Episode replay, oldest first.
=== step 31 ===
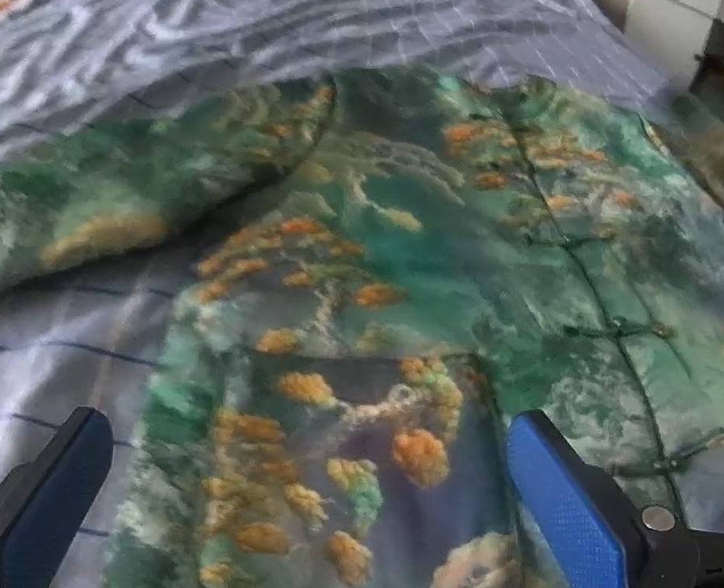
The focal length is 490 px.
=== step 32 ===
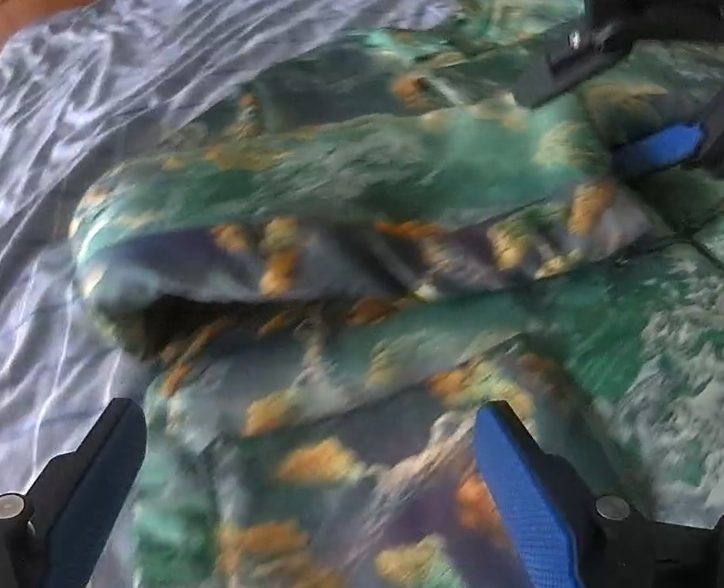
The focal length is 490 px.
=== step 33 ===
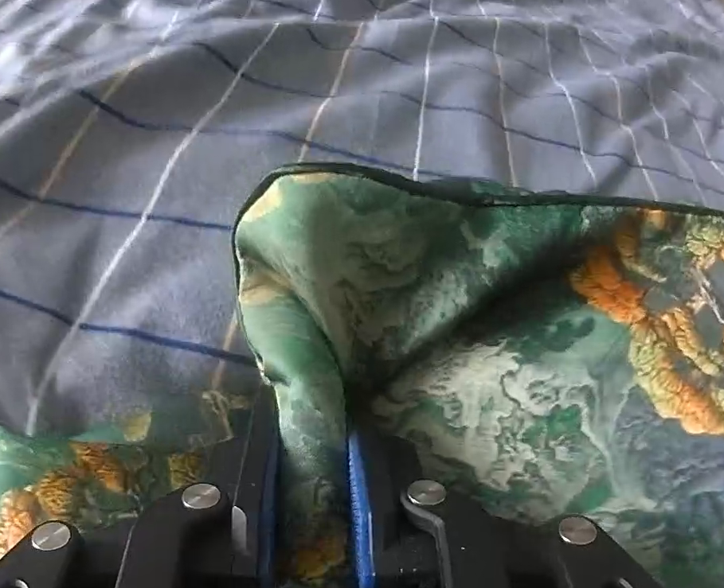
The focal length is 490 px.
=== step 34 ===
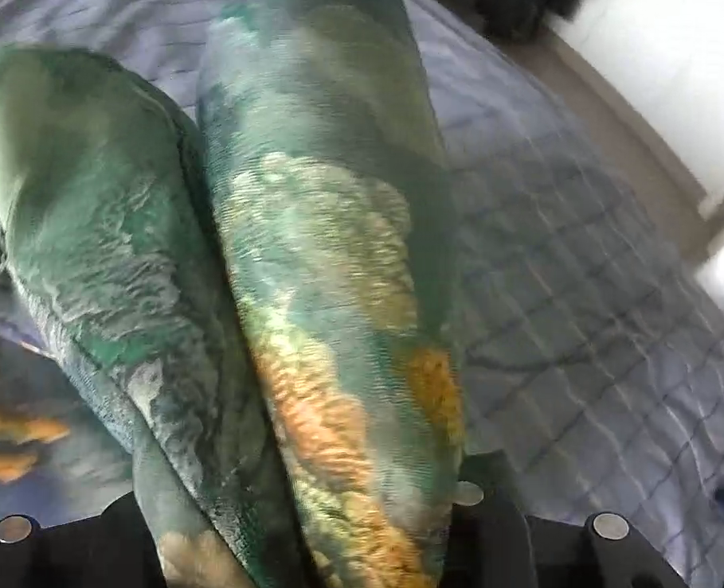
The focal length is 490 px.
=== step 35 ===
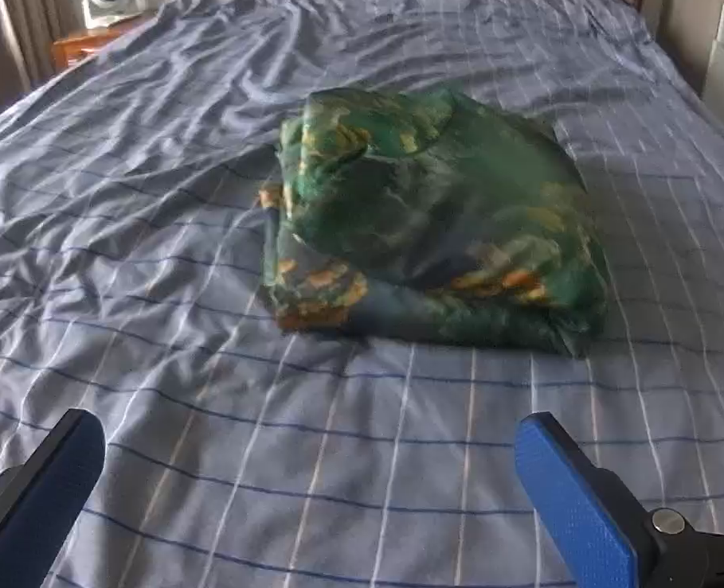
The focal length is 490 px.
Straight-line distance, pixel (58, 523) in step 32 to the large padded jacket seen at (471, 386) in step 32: 6in.
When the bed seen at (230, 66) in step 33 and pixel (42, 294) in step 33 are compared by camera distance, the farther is the bed seen at (230, 66) in step 33.
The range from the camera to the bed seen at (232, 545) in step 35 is 11in.
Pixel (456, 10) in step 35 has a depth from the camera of 48in.
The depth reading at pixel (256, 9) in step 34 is 3in.
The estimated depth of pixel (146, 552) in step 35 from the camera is 10in.
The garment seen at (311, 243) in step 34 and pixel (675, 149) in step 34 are 88in apart.
